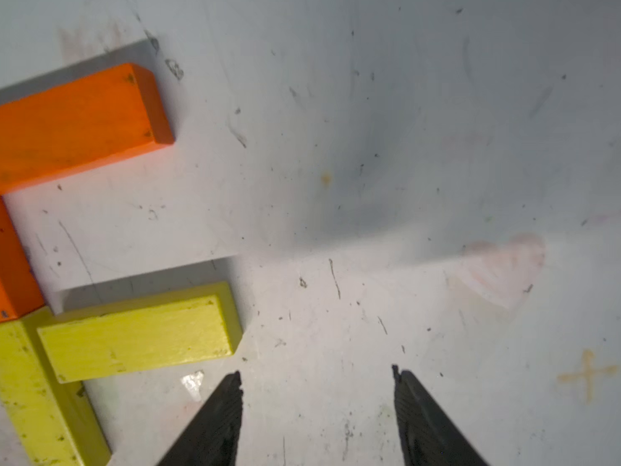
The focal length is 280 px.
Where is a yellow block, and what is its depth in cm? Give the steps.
Position in the image: (171, 328)
Endpoints: (45, 350), (238, 316)
Span in the image = sqrt((238 - 45)^2 + (350 - 316)^2) = 196 px
Physical span ≈ 9.2 cm
Distance = focal length * physical span / span in the image = 280 * 9.2 / 196 = 13.1 cm
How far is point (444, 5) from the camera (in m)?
0.108
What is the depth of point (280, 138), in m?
0.122
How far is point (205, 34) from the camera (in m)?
0.116
